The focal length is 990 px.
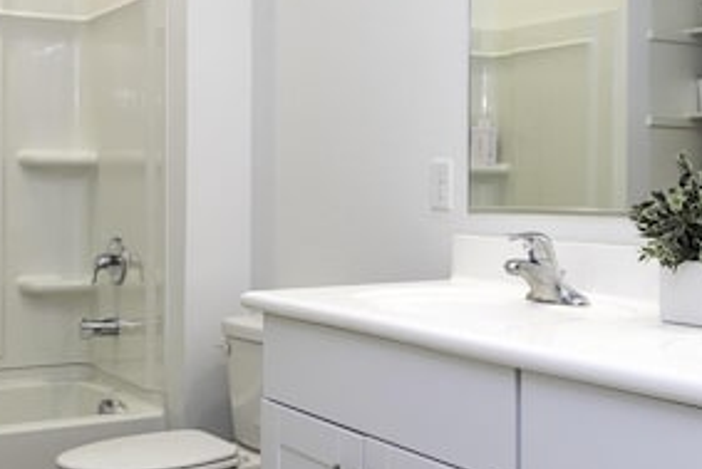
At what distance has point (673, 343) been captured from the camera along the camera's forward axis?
143cm

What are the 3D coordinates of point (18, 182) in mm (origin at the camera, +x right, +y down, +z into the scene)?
(-1233, -193, 3589)

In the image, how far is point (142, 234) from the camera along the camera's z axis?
320 centimetres

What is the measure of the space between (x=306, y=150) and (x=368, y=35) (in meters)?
0.42

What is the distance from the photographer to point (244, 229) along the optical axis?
312 centimetres

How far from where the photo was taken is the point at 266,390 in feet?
6.64

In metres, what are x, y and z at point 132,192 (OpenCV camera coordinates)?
(-0.73, -0.14, 3.27)

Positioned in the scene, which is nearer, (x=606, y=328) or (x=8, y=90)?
(x=606, y=328)

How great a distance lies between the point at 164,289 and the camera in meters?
3.07

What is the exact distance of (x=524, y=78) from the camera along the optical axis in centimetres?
221

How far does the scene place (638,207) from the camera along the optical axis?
1802mm

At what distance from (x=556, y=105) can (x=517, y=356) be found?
916 millimetres

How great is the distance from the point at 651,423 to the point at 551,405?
164 mm

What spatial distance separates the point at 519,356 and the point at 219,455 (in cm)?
137

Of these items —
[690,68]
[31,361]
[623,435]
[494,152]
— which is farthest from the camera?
[31,361]

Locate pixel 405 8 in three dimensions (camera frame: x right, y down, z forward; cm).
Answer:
(13, -56, 242)

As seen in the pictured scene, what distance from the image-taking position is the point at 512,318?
67.7 inches

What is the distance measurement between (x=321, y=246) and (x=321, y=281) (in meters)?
0.10

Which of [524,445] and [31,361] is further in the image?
[31,361]

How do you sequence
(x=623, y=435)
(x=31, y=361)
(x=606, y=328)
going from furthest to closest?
(x=31, y=361) > (x=606, y=328) > (x=623, y=435)

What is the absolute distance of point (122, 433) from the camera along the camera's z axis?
3025 millimetres

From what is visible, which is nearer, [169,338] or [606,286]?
[606,286]

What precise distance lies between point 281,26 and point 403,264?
874 mm
